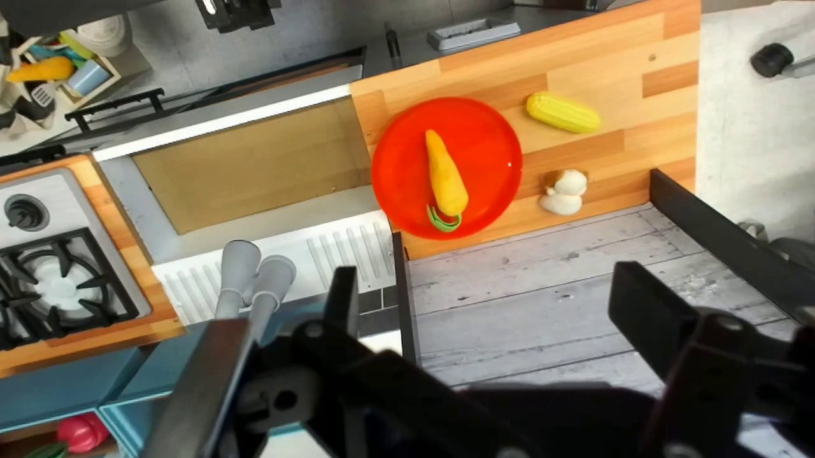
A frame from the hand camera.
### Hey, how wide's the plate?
18.0 cm.

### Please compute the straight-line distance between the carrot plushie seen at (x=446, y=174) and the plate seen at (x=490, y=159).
6.6 cm.

